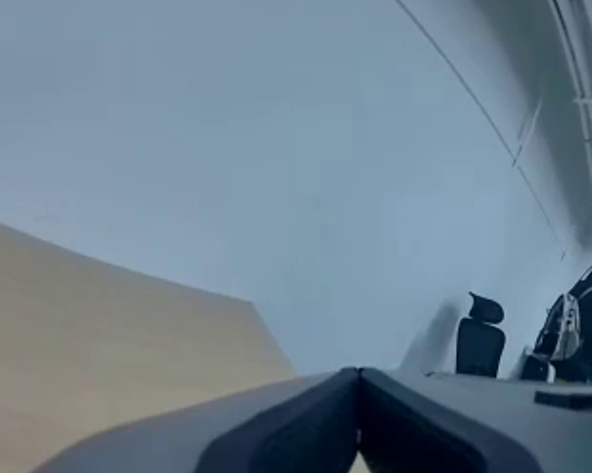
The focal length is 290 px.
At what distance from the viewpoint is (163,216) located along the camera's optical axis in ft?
2.908

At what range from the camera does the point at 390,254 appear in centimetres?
134.2

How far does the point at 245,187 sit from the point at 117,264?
474 millimetres

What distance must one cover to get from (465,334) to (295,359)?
93.3 centimetres

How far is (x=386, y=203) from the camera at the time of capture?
1.248 m

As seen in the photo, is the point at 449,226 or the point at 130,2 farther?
the point at 449,226

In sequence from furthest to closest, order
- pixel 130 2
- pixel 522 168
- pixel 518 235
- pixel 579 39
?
pixel 518 235 > pixel 522 168 > pixel 579 39 > pixel 130 2

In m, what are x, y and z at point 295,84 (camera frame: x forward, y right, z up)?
(0.931, -0.017, 0.524)

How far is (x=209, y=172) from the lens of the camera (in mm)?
910

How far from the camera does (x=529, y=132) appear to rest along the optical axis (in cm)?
157.1

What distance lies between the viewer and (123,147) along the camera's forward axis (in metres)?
0.785

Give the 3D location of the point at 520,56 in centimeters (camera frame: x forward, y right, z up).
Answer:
(132.7, 142.2, 120.5)

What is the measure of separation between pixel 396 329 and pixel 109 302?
1.371 meters

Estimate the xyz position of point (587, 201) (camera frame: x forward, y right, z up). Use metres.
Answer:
(2.460, 3.582, 0.423)

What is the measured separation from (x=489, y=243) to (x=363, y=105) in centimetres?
140.6

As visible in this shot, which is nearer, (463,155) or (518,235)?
(463,155)

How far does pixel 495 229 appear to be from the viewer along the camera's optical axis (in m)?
1.724

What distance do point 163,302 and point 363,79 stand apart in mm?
1051

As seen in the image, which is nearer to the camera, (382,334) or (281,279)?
(281,279)

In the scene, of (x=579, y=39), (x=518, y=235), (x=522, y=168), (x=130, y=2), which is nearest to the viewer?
(x=130, y=2)

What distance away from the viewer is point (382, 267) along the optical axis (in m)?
1.344

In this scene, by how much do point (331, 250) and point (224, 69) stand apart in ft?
2.551

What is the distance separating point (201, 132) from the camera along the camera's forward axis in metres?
0.865
